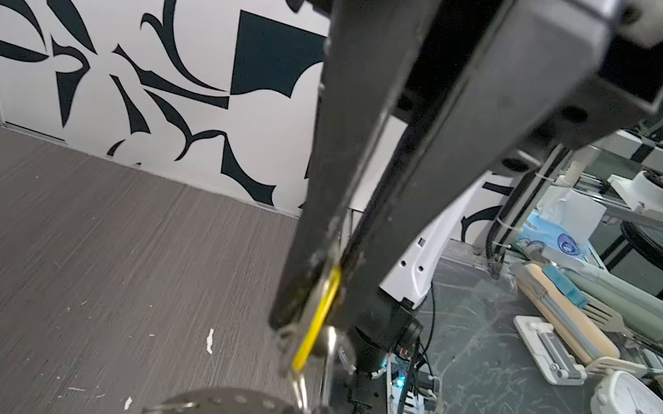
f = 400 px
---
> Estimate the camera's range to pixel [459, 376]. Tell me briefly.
Around 22.1 inches.
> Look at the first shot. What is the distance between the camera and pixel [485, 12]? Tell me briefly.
Approximately 3.4 inches.
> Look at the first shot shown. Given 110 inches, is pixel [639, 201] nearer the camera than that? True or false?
True.
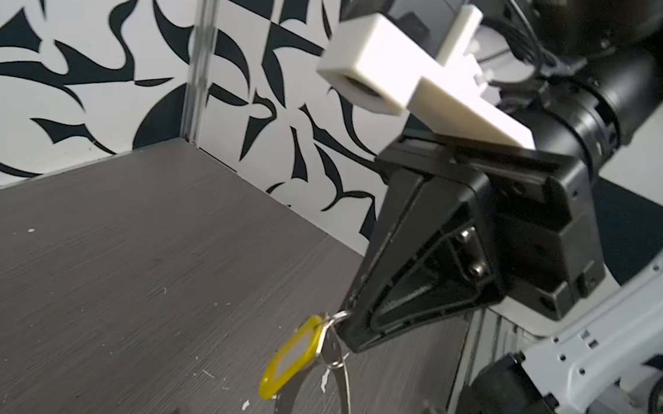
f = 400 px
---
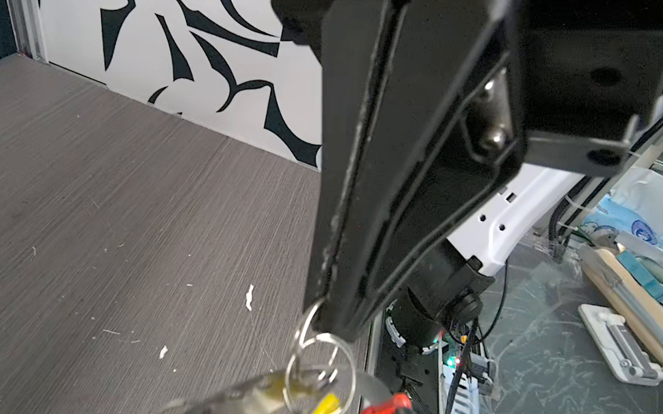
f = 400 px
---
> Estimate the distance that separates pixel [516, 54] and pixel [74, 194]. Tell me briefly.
Roughly 21.8 inches in a straight line.
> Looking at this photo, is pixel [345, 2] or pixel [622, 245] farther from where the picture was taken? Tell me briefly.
Pixel [622, 245], it's more distant.
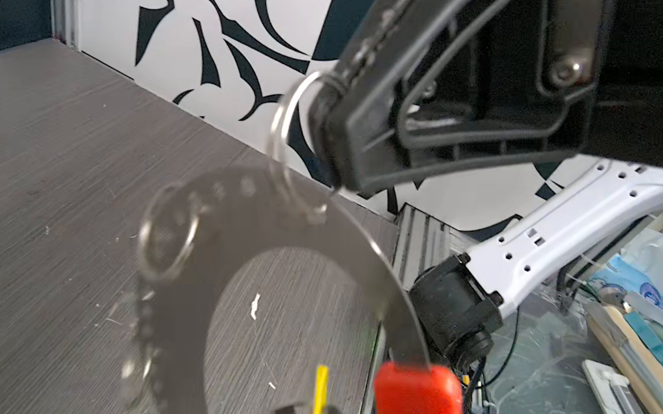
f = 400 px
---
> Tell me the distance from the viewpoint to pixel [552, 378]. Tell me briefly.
Estimated at 22.1 inches.
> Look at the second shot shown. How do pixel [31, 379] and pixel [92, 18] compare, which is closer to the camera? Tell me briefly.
Pixel [31, 379] is closer.
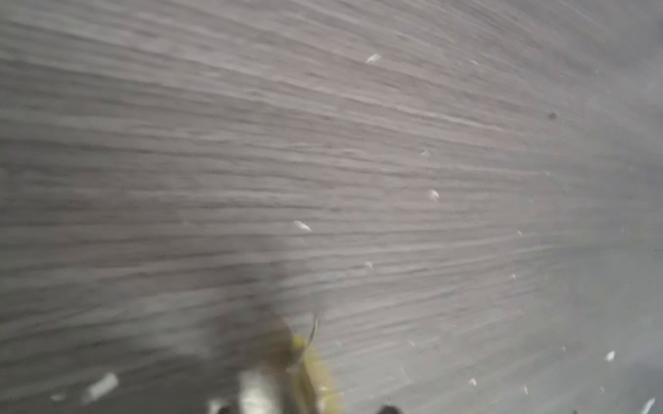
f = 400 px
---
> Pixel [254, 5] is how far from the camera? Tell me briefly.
4.0 inches from the camera.
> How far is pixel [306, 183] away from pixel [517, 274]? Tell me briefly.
5.2 inches or so.
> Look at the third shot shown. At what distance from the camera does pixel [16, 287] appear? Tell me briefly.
Close to 15.3 inches.
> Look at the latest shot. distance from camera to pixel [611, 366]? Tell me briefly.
The camera is 11.3 inches from pixel [611, 366].
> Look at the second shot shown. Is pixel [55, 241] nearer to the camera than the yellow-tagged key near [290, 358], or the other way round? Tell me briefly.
The yellow-tagged key near [290, 358] is closest.
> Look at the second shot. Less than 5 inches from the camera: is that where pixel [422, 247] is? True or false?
False.
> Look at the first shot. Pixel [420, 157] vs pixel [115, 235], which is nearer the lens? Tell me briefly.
The closer one is pixel [420, 157].
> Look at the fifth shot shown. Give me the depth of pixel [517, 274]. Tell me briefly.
Roughly 7.8 inches.
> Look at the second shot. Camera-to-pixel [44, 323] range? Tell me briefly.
Maybe 17.3 inches.
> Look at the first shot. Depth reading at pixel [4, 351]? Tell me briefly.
Close to 16.2 inches.
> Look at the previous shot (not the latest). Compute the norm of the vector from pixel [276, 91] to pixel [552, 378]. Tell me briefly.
About 23.3 inches apart.
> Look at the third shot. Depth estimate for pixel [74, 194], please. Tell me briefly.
Roughly 19.5 inches.
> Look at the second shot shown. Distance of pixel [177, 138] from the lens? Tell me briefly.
Looks like 36.8 inches.
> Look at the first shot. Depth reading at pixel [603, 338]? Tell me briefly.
24.4 inches from the camera.
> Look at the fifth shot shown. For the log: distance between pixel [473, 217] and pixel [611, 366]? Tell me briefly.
My estimate is 8.0 inches.
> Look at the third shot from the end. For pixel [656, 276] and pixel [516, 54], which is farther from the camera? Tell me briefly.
Pixel [656, 276] is further.
